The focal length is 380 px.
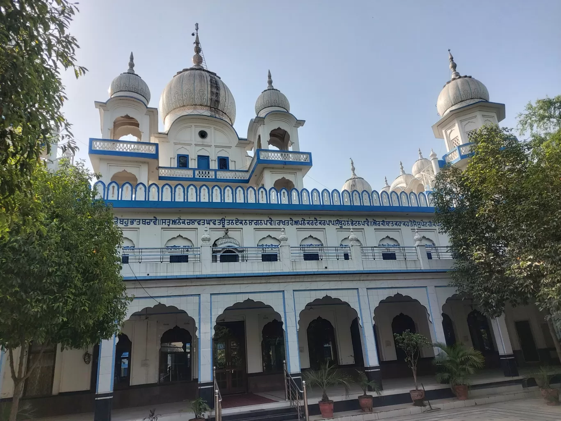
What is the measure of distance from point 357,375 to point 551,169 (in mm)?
9254

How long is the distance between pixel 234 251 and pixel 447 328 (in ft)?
30.7

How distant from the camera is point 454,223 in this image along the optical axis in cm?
1209

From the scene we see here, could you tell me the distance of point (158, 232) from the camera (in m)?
13.6

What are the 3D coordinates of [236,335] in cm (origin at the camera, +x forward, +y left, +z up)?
(1352, 156, -447)

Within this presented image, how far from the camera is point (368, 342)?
11117 mm

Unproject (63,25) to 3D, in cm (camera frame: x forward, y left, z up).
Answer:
(418, 240, 204)

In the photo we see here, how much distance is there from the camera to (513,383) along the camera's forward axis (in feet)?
37.9

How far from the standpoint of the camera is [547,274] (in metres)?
9.40

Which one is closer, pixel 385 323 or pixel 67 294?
pixel 67 294

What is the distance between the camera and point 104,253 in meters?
7.36

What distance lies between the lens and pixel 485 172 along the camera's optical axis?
11008 millimetres

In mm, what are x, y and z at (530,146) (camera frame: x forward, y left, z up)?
(11164, -7381, 1880)

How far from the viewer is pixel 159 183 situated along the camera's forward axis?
19.0 meters

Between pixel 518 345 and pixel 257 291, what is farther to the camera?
pixel 518 345

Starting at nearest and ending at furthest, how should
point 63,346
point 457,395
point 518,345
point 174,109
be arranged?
1. point 63,346
2. point 457,395
3. point 518,345
4. point 174,109

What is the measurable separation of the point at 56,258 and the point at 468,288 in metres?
10.9

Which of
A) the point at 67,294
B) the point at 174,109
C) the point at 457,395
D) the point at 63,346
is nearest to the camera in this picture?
the point at 67,294

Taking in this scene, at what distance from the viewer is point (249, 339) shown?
44.1ft

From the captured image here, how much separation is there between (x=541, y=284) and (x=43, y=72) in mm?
11181

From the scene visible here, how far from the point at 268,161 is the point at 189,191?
5478mm

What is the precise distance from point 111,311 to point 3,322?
192 cm

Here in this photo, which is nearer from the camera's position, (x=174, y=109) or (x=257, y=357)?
(x=257, y=357)
